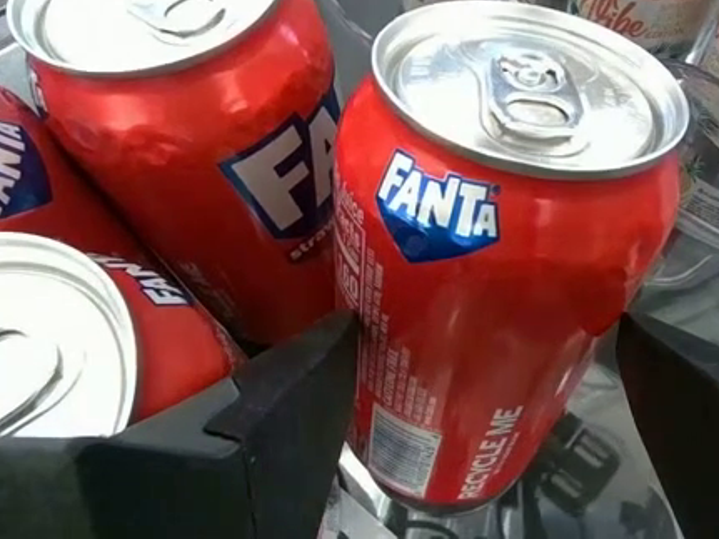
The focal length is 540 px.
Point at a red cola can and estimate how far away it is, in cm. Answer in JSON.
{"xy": [169, 30], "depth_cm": 10.2}
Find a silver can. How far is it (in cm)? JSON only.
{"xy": [17, 341], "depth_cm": 6.7}
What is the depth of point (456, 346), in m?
0.090
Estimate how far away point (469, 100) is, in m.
0.082
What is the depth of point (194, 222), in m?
0.120
